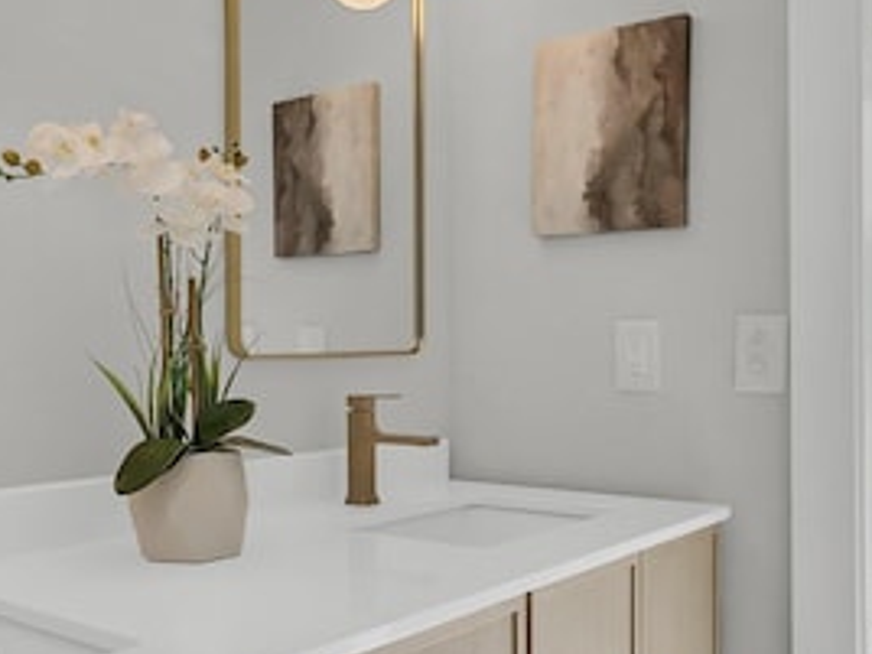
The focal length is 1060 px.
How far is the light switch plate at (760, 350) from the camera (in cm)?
169.0
